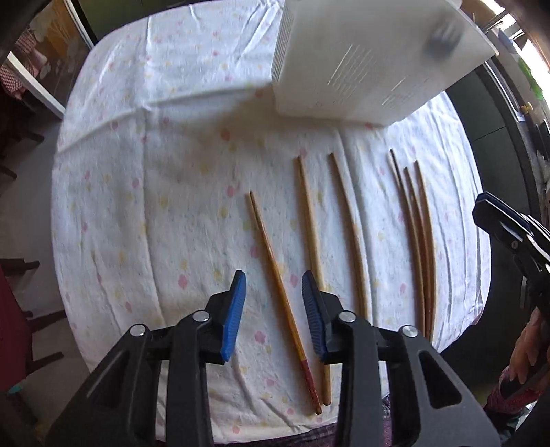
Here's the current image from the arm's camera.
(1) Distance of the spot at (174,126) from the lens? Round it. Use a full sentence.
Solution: The estimated depth of the spot at (174,126) from the camera is 16 cm.
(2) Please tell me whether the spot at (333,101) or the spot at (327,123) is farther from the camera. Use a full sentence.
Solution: Comparing the spot at (327,123) and the spot at (333,101), the more distant object is the spot at (327,123).
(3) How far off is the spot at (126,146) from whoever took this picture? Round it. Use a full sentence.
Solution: The spot at (126,146) lies at roughly 15 cm from the camera.
